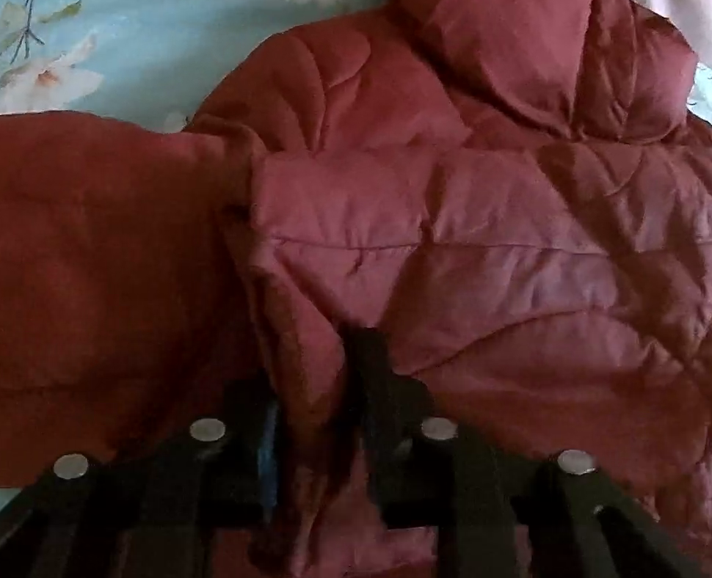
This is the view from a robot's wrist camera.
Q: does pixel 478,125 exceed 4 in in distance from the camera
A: Yes.
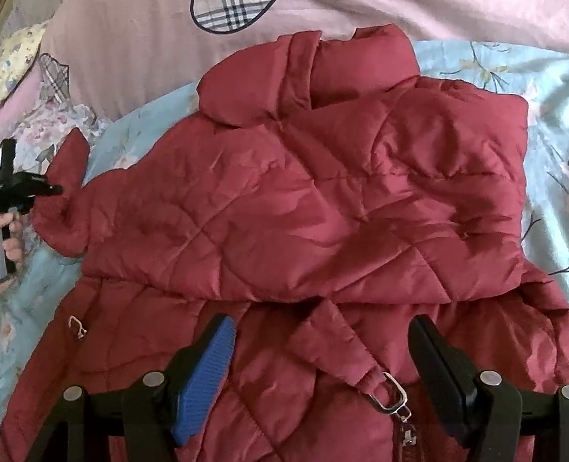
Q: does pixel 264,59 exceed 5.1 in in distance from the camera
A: Yes.
